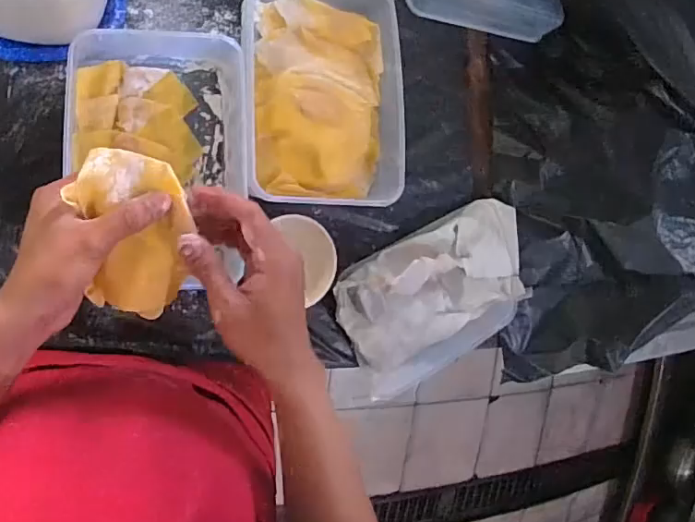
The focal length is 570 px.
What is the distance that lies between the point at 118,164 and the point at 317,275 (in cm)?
26.5

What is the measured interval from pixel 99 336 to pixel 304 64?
344 mm

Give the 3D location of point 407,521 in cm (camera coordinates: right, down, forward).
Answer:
(25.4, 84.5, 174.5)

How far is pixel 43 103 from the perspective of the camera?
0.481 meters

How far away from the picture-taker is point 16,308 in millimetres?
319

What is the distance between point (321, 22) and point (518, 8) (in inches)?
11.09

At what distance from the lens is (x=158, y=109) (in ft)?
1.709

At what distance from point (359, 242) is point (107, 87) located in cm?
31.9

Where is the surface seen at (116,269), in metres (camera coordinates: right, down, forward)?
(-0.158, 0.008, 0.370)

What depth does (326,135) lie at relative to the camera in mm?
546

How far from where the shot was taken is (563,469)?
81.56 inches

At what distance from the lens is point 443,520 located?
71.18 inches

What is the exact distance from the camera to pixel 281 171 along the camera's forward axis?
552mm

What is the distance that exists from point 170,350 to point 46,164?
8.82 inches

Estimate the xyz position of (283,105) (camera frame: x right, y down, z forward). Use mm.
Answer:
(-58, -149, 534)

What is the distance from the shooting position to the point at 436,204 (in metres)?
0.670

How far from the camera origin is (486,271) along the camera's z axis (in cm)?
69.7
